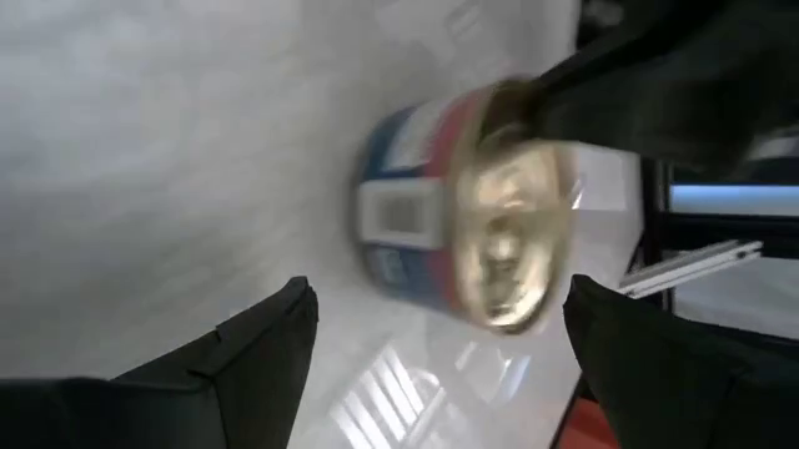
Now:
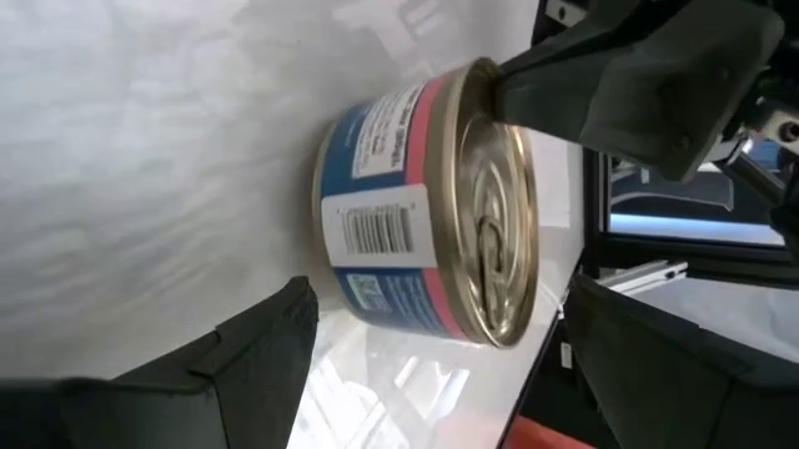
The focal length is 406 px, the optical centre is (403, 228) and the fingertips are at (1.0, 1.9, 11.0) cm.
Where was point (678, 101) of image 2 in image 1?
[730, 103]
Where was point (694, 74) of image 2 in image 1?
[739, 81]
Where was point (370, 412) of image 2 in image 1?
[433, 396]
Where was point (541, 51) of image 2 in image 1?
[579, 61]
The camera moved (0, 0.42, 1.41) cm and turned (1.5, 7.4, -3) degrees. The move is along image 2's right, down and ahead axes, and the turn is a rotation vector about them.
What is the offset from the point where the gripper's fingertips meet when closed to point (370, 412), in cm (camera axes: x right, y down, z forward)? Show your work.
In image 1: (433, 396)
Lens distortion: small
Without the rotation = (433, 396) rotated by (-1.5, -7.4, 3) degrees = (371, 409)
Disparity in y = 409 - 412 = -3 px, too small to triangulate
Depth ≈ 16.1 cm
Right of the camera = (x - centre x) × depth / focal length = (370 - 403) × 16.1 / 406 = -1.3 cm
Down from the camera = (y - centre y) × depth / focal length = (412 - 228) × 16.1 / 406 = 7.3 cm
Offset = (right, down, depth) - fingertips = (-1.3, 7.3, 16.1) - (1.0, 1.9, 11.0) = (-2.3, 5.4, 5.1) cm
Would closing now pinch that exact spot? no
